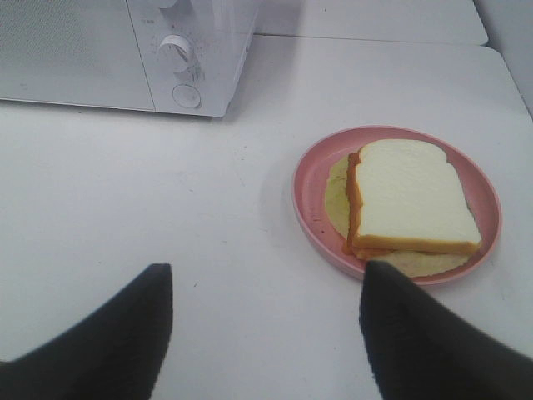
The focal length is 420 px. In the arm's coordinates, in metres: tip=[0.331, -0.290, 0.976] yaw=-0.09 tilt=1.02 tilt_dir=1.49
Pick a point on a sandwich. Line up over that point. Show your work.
Sandwich: pixel (412, 204)
Spot straight below the gripper: below the picture
Offset right in the picture ≈ 0.140 m
Offset up in the picture ≈ 0.172 m
Picture right, in the arm's axes = (cos(yaw), sin(yaw)) = (cos(-0.09), sin(-0.09)) = (0.996, -0.090)
Picture up, in the arm's axes = (-sin(yaw), cos(yaw)) = (0.090, 0.996)
Move = offset right × picture right + offset up × picture up = 0.140 × (0.996, -0.090) + 0.172 × (0.090, 0.996) = (0.155, 0.159) m
Goal = tip + move = (0.331, -0.290) + (0.155, 0.159) = (0.486, -0.131) m
Distance to move = √(0.155² + 0.159²) = 0.222 m
Lined up before the move (within 0.02 m)? 0.222 ≥ 0.02, so no
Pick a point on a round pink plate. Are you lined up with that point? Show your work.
Round pink plate: pixel (487, 196)
Spot straight below the gripper: below the picture
Offset right in the picture ≈ 0.234 m
Offset up in the picture ≈ 0.204 m
Picture right, in the arm's axes = (cos(yaw), sin(yaw)) = (cos(-0.09), sin(-0.09)) = (0.996, -0.090)
Picture up, in the arm's axes = (-sin(yaw), cos(yaw)) = (0.090, 0.996)
Move = offset right × picture right + offset up × picture up = 0.234 × (0.996, -0.090) + 0.204 × (0.090, 0.996) = (0.251, 0.182) m
Goal = tip + move = (0.331, -0.290) + (0.251, 0.182) = (0.582, -0.108) m
Distance to move = √(0.251² + 0.182²) = 0.310 m
Lined up (within 0.02 m)? 0.310 ≥ 0.02, so no
